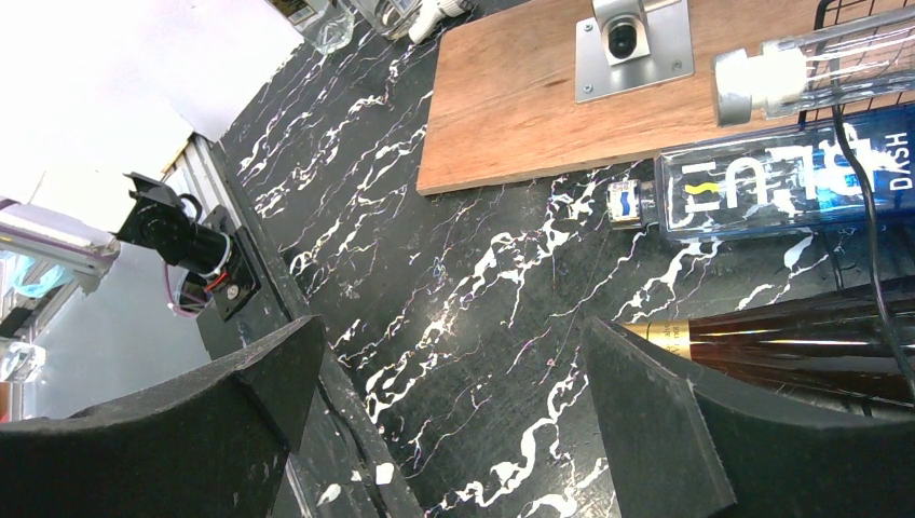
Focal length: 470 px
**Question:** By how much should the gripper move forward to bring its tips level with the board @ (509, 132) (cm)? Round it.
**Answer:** 31

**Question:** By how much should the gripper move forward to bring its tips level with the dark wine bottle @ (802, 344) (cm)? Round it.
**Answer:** 4

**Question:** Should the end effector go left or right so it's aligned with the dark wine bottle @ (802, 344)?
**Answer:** right

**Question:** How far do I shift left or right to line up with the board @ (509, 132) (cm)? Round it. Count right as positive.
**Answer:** +6

